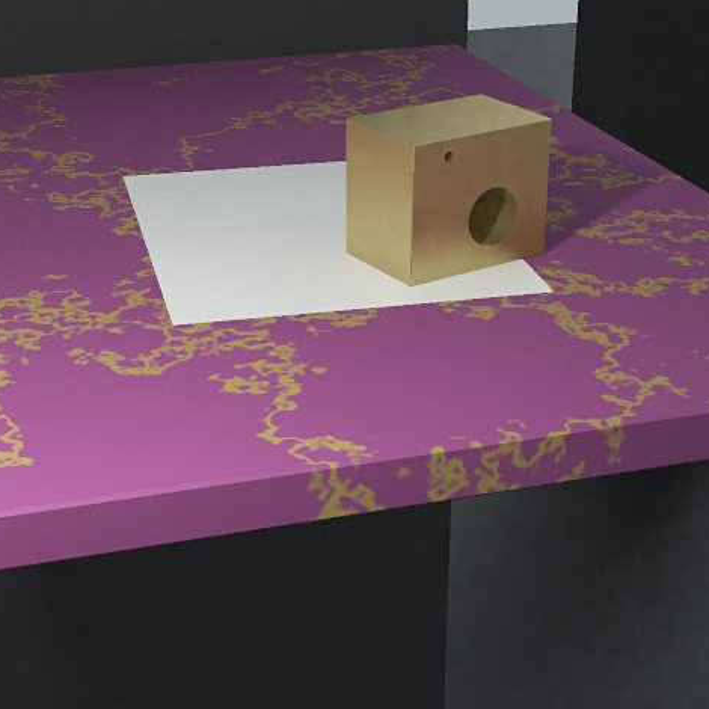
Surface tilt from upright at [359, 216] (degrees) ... 0
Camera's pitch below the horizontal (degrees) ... 24
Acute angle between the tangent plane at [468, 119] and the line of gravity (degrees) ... 90
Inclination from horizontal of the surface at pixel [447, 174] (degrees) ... 90
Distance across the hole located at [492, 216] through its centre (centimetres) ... 4
